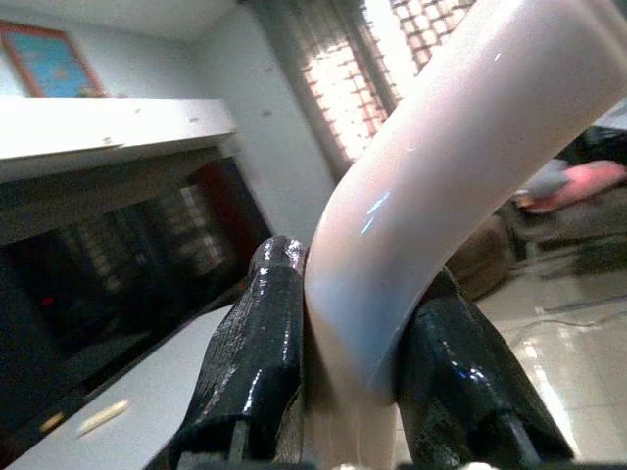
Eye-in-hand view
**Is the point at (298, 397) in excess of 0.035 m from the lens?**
Yes.

